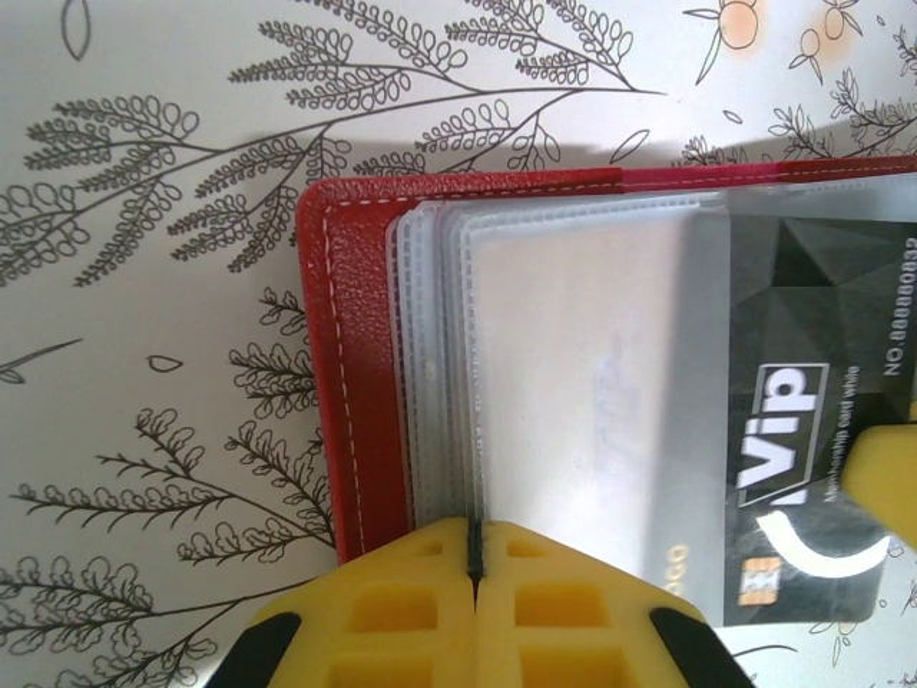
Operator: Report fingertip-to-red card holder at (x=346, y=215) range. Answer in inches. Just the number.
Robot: 2.3
